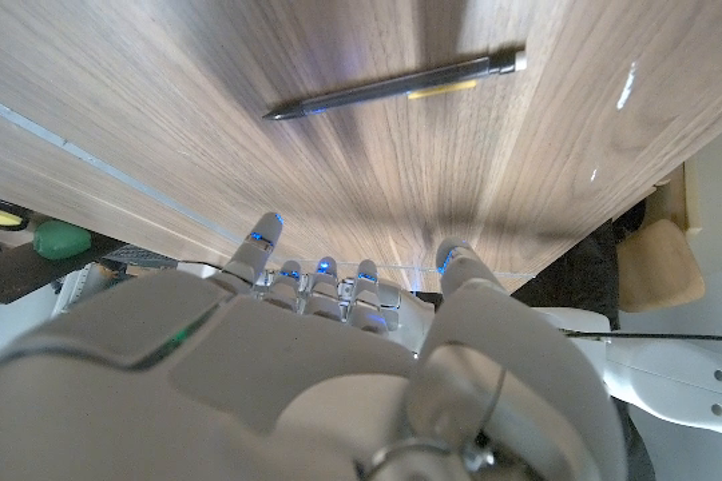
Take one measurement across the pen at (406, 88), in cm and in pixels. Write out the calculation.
Physical span ≈ 13.7 cm
Edges: (281, 120), (526, 58)
Apparent span = √((526 − 281)² + (120 − 58)²) = 253 px
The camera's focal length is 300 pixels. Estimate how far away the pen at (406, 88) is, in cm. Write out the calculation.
Depth = focal length × physical span / apparent span = 300 × 13.7 / 253 = 16.2 cm
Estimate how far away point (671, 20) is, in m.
0.11
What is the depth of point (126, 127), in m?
0.21
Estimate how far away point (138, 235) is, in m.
0.49
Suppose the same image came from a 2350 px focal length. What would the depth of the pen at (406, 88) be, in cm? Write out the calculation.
Depth = focal length × physical span / apparent span = 2350 × 13.7 / 253 = 127.3 cm
